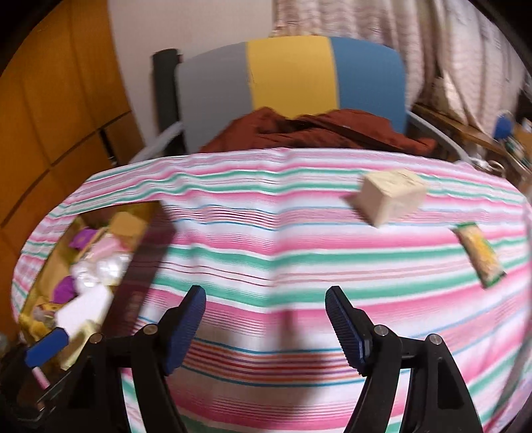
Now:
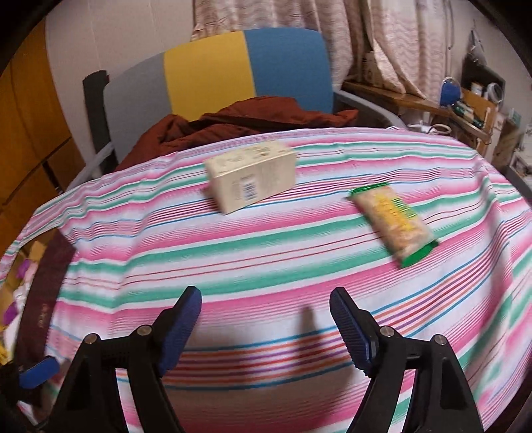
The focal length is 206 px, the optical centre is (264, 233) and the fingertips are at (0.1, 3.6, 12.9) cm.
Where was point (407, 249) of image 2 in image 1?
[490, 276]
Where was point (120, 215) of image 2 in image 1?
[244, 203]
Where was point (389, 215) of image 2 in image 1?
[480, 249]
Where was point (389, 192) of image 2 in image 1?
[478, 230]
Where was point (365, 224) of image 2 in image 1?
[464, 252]
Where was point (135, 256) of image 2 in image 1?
[289, 253]
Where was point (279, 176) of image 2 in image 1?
[414, 201]
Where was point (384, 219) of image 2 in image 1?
[478, 252]
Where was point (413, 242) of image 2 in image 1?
[493, 272]
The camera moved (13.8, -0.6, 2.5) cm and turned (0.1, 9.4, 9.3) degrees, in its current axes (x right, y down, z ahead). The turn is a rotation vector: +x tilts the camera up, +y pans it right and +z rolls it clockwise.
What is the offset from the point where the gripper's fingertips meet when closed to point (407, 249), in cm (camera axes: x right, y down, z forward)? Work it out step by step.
In image 1: (490, 276)
Lens distortion: too large to triangulate
Depth ≈ 15.2 cm
Right of the camera ≈ 12.8 cm
Down from the camera ≈ 1.5 cm
From the fingertips = (right, down, depth) − fingertips = (12.8, 1.5, 15.2) − (0.1, 3.6, 12.9) = (12.7, -2.1, 2.3) cm
Would closing now pinch that exact spot? no
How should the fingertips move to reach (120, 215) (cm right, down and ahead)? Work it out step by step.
In image 1: (244, 203)
Lens distortion: too large to triangulate
Depth ≈ 25.1 cm
Right of the camera ≈ -21.5 cm
Down from the camera ≈ -2.7 cm
From the fingertips = (right, down, depth) − fingertips = (-21.5, -2.7, 25.1) − (0.1, 3.6, 12.9) = (-21.6, -6.3, 12.2) cm
Would closing now pinch that exact spot? no
